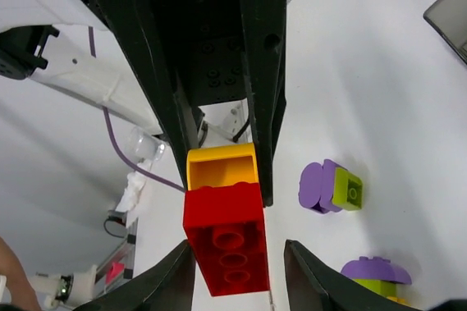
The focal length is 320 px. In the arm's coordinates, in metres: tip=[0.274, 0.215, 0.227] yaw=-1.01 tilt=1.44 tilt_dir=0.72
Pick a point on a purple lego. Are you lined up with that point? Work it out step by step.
Purple lego: pixel (377, 268)
Spot straight below the gripper: (446, 308)
Offset right in the picture ≈ -0.041 m
Offset up in the picture ≈ 0.041 m
Picture right, in the arm's axes = (cos(yaw), sin(yaw)) = (cos(-1.01), sin(-1.01)) = (0.532, -0.847)
Picture up, in the arm's axes = (-sin(yaw), cos(yaw)) = (0.847, 0.532)
Move = offset right × picture right + offset up × picture up = -0.041 × (0.532, -0.847) + 0.041 × (0.847, 0.532) = (0.013, 0.057) m
Target = tip + move = (0.274, 0.215) + (0.013, 0.057) = (0.287, 0.272) m
Length of the move = √(0.013² + 0.057²) = 0.058 m
Lined up (within 0.02 m)? 0.058 ≥ 0.02, so no
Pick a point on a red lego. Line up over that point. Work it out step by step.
Red lego: pixel (222, 225)
Spot straight below the gripper: (446, 308)
Offset right in the picture ≈ 0.018 m (measured in the arm's xy plane; from this camera angle, the point appears left of the landing spot)
Offset up in the picture ≈ -0.002 m
Picture right, in the arm's axes = (cos(yaw), sin(yaw)) = (cos(-1.01), sin(-1.01)) = (0.532, -0.847)
Picture up, in the arm's axes = (-sin(yaw), cos(yaw)) = (0.847, 0.532)
Move = offset right × picture right + offset up × picture up = 0.018 × (0.532, -0.847) + (-0.002) × (0.847, 0.532) = (0.008, -0.016) m
Target = tip + move = (0.274, 0.215) + (0.008, -0.016) = (0.282, 0.199) m
Length of the move = √(0.008² + (-0.016)²) = 0.018 m
Lined up to begin with (within 0.02 m)? 0.018 < 0.02, so yes
